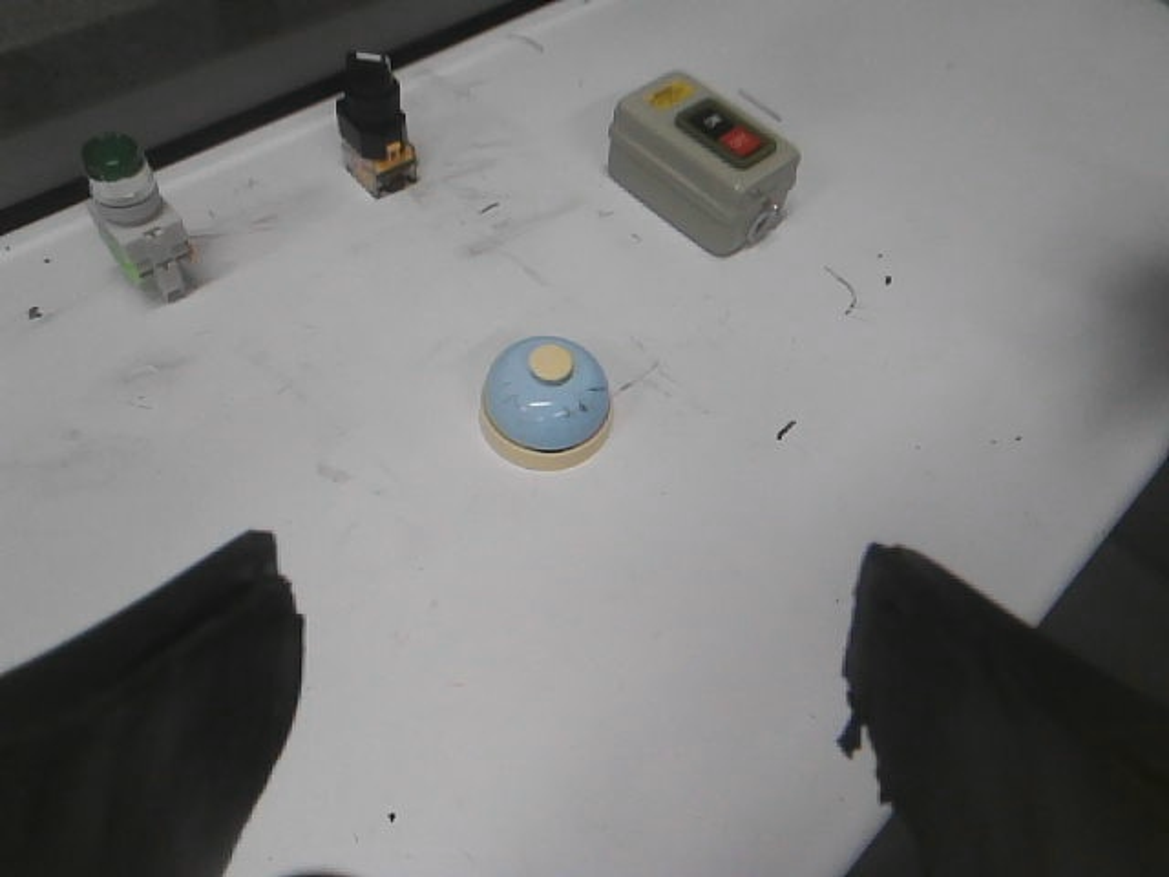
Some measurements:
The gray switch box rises 6 cm from the work surface.
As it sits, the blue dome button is 4 cm tall.
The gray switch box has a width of 7 cm.
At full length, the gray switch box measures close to 11 cm.
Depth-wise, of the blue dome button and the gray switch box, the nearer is the blue dome button.
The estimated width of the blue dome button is 6 cm.
